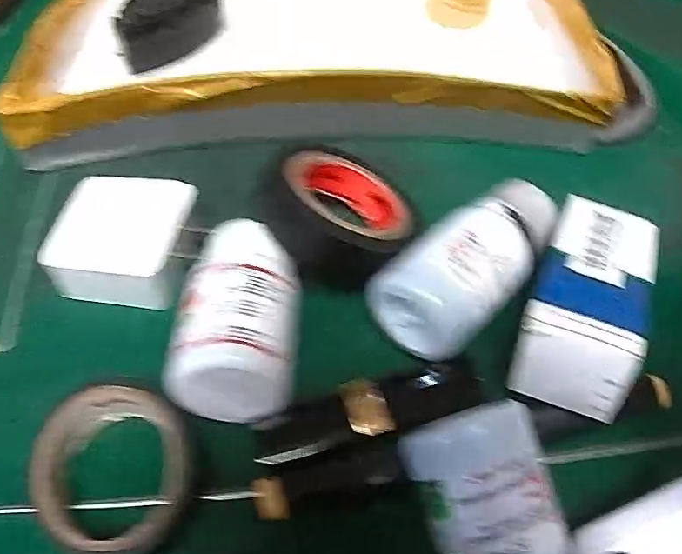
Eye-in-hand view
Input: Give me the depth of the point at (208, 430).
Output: The point at (208, 430) sits about 0.167 m away.
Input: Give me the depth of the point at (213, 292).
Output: The point at (213, 292) sits about 0.163 m away.
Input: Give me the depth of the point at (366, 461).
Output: The point at (366, 461) sits about 0.145 m away.
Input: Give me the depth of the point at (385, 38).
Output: The point at (385, 38) sits about 0.282 m away.
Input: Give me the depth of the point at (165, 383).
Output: The point at (165, 383) sits about 0.176 m away.
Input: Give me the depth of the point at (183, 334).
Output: The point at (183, 334) sits about 0.160 m away.
